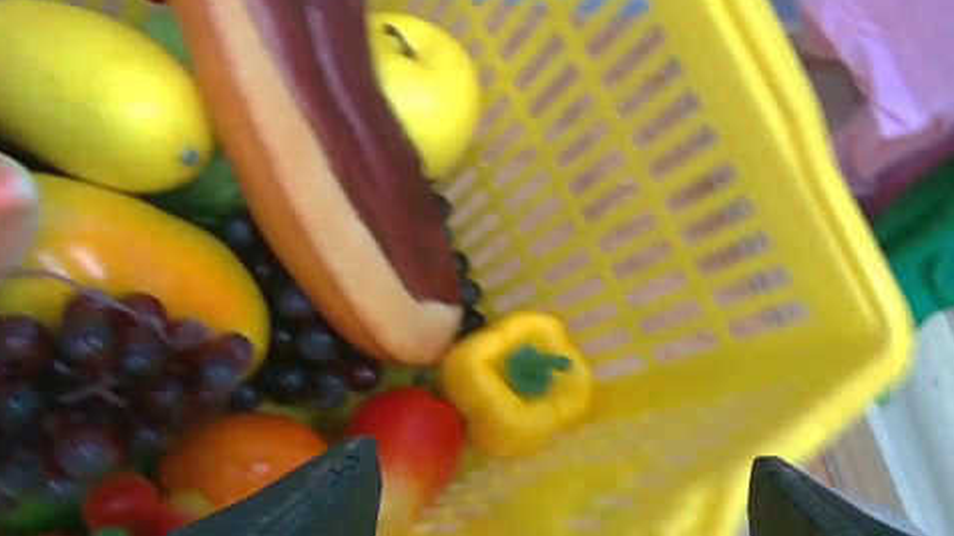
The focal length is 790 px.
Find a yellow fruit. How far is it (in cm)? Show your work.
Location: (59, 79)
Opposite edges: (41, 157), (118, 23)
Size in the image = √((118 − 41)² + (157 − 23)²) = 155 px
Actual size ≈ 5.5 cm
Distance from the camera = focal length × actual size / size in the image = 790 × 5.5 / 155 = 28.0 cm
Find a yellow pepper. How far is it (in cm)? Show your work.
Location: (519, 380)
Opposite edges: (464, 414), (577, 350)
Size in the image = √((577 − 464)² + (414 − 350)²) = 130 px
Actual size ≈ 6.7 cm
Distance from the camera = focal length × actual size / size in the image = 790 × 6.7 / 130 = 40.7 cm
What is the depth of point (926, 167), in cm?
47.9
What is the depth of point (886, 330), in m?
0.298
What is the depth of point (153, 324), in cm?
26.8
